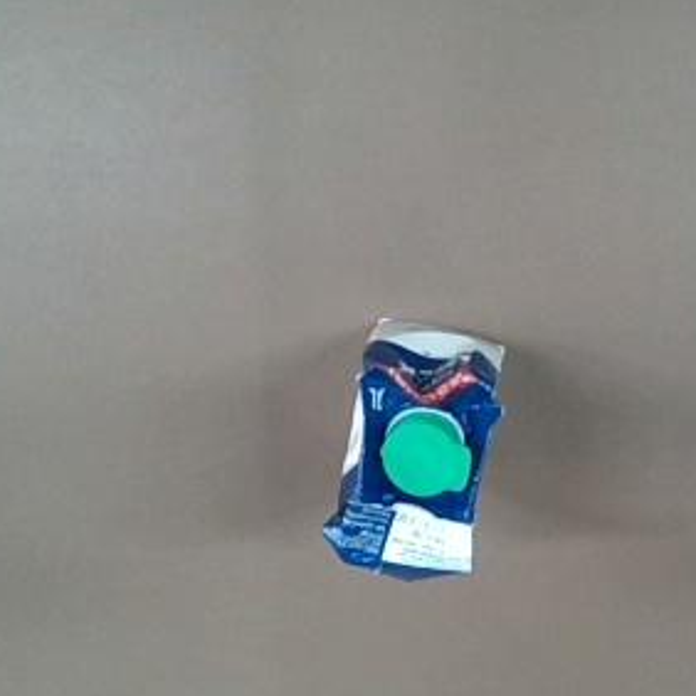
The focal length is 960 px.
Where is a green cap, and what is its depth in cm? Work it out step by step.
Pixel: (428, 460)
Edges: (415, 411), (434, 495)
Span in pixels = √((434 − 415)² + (495 − 411)²) = 86 px
Actual span ≈ 3.4 cm
Distance = focal length × actual span / span in pixels = 960 × 3.4 / 86 = 38.0 cm
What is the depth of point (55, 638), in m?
0.599
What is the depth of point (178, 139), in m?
0.539
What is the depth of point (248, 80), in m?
0.531
